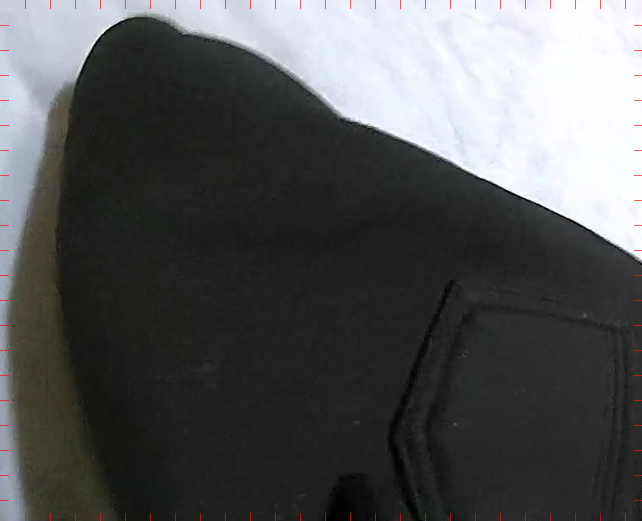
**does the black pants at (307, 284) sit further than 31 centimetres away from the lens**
no

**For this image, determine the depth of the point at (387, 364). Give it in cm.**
roughly 15.8 centimetres

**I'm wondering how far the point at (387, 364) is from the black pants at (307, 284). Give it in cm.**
roughly 3.5 centimetres

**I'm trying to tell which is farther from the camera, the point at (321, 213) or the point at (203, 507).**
the point at (321, 213)

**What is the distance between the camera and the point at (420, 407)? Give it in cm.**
roughly 15.7 centimetres

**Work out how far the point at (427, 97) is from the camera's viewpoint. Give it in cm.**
roughly 28.5 centimetres

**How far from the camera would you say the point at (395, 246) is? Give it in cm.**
roughly 17.5 centimetres

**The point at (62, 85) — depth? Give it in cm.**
roughly 18.2 centimetres

